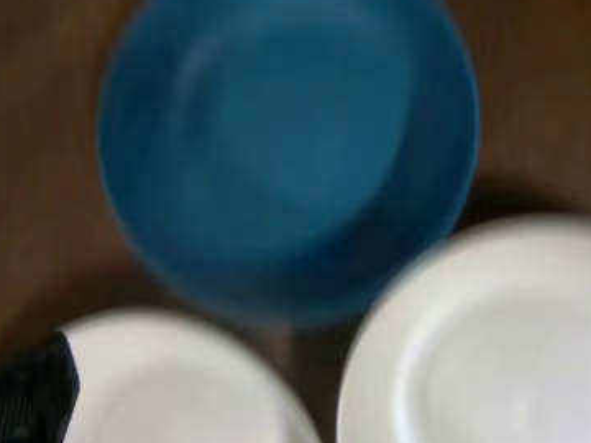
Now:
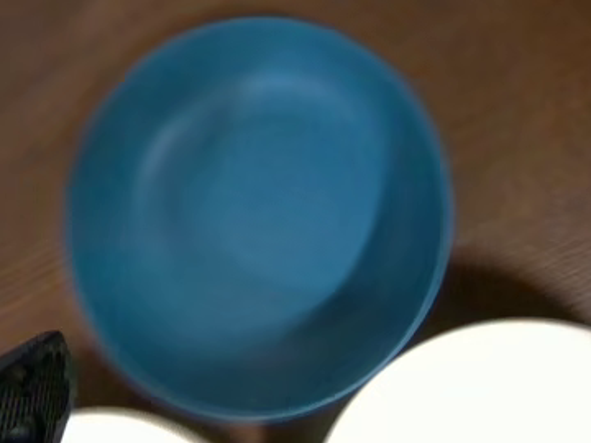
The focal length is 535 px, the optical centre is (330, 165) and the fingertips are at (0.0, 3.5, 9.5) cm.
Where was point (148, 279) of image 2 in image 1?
[181, 197]
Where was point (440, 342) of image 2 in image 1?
[465, 255]
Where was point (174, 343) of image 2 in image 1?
[207, 255]
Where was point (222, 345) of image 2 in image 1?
[252, 257]
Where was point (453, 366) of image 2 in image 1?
[475, 281]
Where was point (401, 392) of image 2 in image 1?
[424, 304]
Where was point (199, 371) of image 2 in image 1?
[231, 279]
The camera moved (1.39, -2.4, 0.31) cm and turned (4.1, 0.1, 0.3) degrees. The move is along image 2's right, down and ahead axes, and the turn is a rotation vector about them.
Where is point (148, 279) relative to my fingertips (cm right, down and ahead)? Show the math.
Match in image 1: (181, 197)
Lens distortion: small
With the camera's turn undone = (181, 197) rotated by (-4.1, -0.1, -0.3) degrees = (179, 236)
Parallax in y = 236 - 279 = -43 px
Pixels from centre = 236 - 165 = 71 px
Depth = (focal length × move down - pixels from centre × move ahead) / parallax = (535 × (-2.4) - 71 × 0.31) / (-43) = (-1284 - 22.01) / (-43) = -1306.01 / (-43) = 30.4 cm
Right of the camera = (x - centre x) × depth / focal length = (148 - 330) × 30.4 / 535 = -10.3 cm
Down from the camera = (y - centre y) × depth / focal length = (279 - 165) × 30.4 / 535 = 6.5 cm
From the fingertips = (right, down, depth) - fingertips = (-10.3, 6.5, 30.4) - (0.0, 3.5, 9.5) = (-10.3, 3.0, 20.9) cm
Would the fingertips close on that exact spot? no
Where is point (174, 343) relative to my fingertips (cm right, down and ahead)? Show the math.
Match in image 1: (207, 255)
Lens distortion: small
With the camera's turn undone = (207, 255) rotated by (-4.1, -0.1, -0.3) degrees = (205, 296)
Parallax in y = 296 - 343 = -47 px
Pixels from centre = 296 - 165 = 131 px
Depth = (focal length × move down - pixels from centre × move ahead) / parallax = (535 × (-2.4) - 131 × 0.31) / (-47) = (-1284 - 40.61) / (-47) = -1324.61 / (-47) = 28.2 cm
Right of the camera = (x - centre x) × depth / focal length = (174 - 330) × 28.2 / 535 = -8.2 cm
Down from the camera = (y - centre y) × depth / focal length = (343 - 165) × 28.2 / 535 = 9.4 cm
From the fingertips = (right, down, depth) - fingertips = (-8.2, 9.4, 28.2) - (0.0, 3.5, 9.5) = (-8.2, 5.9, 18.7) cm
Would the fingertips close on that exact spot? no
